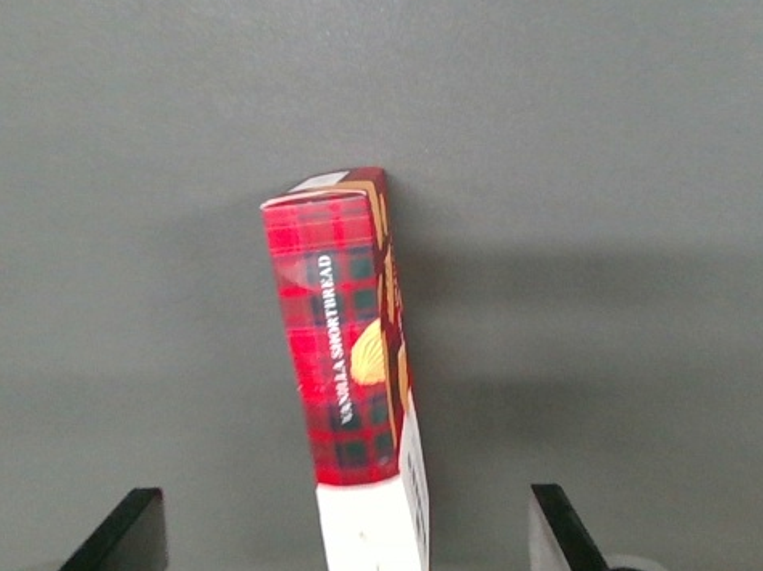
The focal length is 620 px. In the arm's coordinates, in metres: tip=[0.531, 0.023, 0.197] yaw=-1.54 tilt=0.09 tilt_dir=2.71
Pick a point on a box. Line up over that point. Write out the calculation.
Box: at (347, 411)
Going straight down, the gripper lands at: (363, 375)
Error right in the picture ≈ -0.007 m
Error up in the picture ≈ -0.015 m
Picture right, in the arm's axes = (cos(yaw), sin(yaw)) = (cos(-1.54), sin(-1.54)) = (0.031, -1.000)
Picture up, in the arm's axes = (-sin(yaw), cos(yaw)) = (1.000, 0.031)
Move = error right * picture right + error up * picture up = -0.007 * (0.031, -1.000) + (-0.015) * (1.000, 0.031) = (-0.015, 0.007) m
Target = tip + move = (0.531, 0.023) + (-0.015, 0.007) = (0.516, 0.030) m
Distance to move = sqrt((-0.015)^2 + 0.007^2) = 0.017 m
Lined up to begin with (within 0.02 m)? 0.017 < 0.02, so yes
